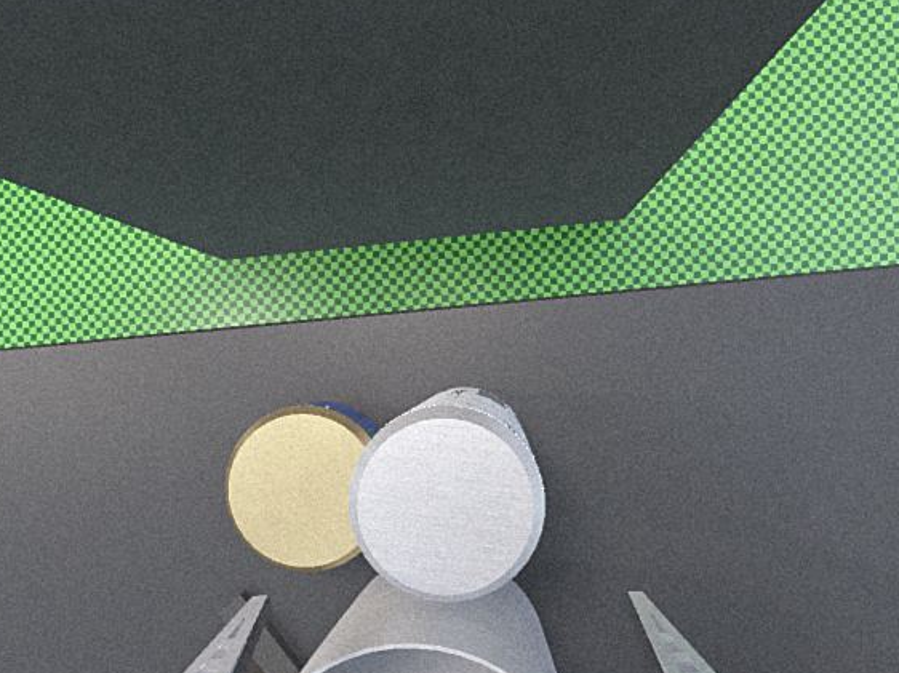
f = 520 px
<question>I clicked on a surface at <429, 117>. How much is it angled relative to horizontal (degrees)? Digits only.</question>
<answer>90</answer>
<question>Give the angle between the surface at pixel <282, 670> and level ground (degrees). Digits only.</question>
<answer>0</answer>
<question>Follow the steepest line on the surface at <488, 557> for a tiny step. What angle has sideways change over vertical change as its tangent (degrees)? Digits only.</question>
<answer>90</answer>
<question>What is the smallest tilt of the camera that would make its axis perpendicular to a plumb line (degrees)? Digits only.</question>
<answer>84</answer>
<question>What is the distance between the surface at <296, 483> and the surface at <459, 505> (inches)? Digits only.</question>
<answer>5</answer>
